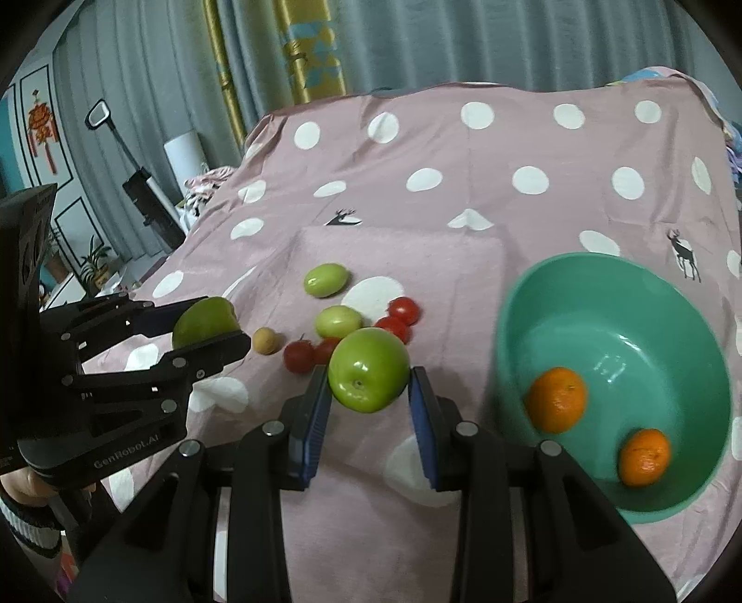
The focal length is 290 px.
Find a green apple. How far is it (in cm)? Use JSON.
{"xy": [368, 368], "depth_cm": 10.3}
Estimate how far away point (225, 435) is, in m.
0.177
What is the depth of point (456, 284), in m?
0.280
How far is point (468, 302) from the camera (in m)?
0.248
